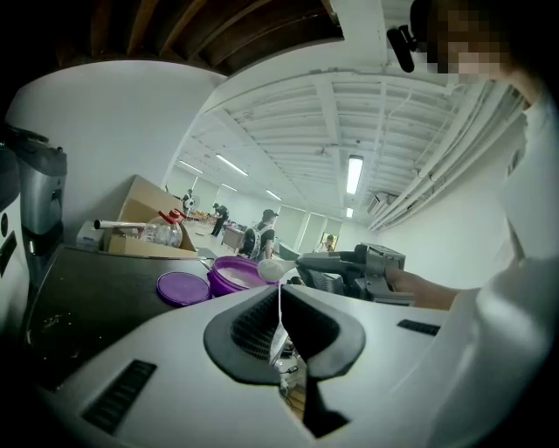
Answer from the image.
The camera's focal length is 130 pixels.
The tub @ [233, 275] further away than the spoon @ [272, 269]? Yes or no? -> Yes
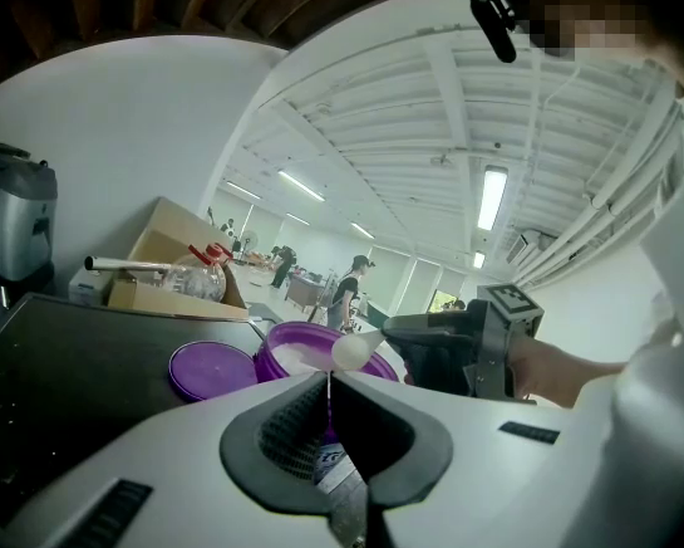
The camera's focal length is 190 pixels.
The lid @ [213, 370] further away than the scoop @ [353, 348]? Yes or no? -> Yes
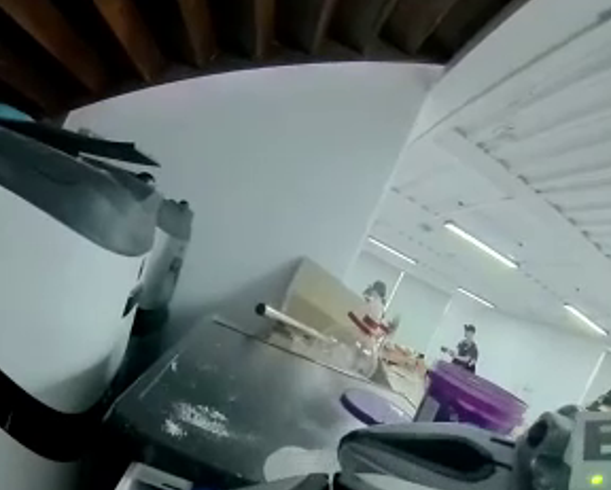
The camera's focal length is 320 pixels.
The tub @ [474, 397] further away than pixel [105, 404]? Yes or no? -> No
